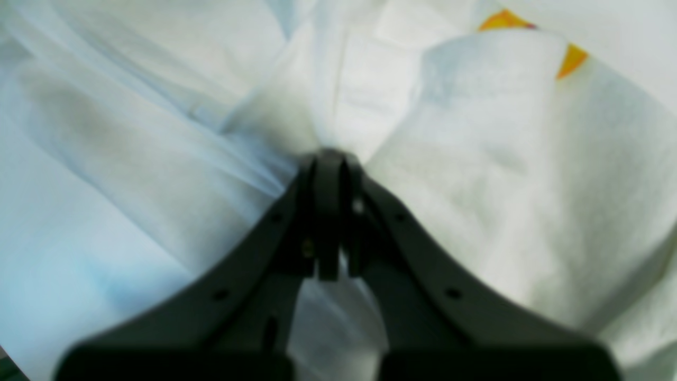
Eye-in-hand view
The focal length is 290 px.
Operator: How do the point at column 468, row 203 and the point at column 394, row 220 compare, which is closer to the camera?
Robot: The point at column 394, row 220
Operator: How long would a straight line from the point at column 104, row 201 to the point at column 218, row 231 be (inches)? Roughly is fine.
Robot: 2 in
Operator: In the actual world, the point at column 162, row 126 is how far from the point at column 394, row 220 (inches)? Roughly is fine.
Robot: 5 in
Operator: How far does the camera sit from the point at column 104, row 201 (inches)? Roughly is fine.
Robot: 5 in
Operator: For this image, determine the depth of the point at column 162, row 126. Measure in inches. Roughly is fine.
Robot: 5 in
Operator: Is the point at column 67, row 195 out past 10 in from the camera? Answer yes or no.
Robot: No
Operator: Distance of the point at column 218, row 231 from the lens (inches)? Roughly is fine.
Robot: 5 in
